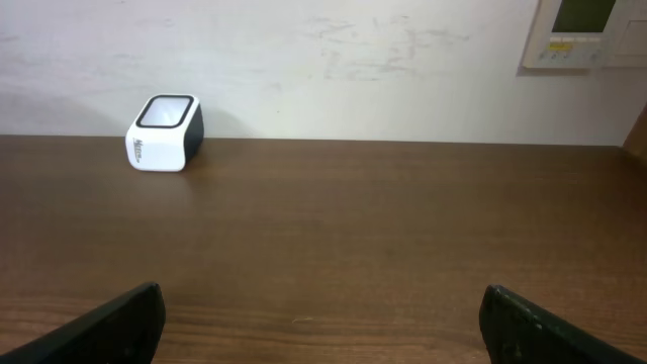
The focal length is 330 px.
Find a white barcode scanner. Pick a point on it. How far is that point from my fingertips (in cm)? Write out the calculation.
Where the fingertips would meet: pixel (319, 301), depth: about 9.5 cm
White barcode scanner: pixel (165, 135), depth: about 48.6 cm
Ahead = object depth - fingertip depth = 48.6 - 9.5 = 39.1 cm
Right of the fingertips: about -23.0 cm
Down from the fingertips: about -10.1 cm
Total distance = sqrt(ahead^2 + right^2 + down^2) = sqrt(39.1^2 + (-23.0)^2 + (-10.1)^2) = 46.5 cm
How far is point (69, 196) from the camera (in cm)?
44.8
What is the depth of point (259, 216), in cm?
41.3
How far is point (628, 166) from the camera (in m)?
0.554
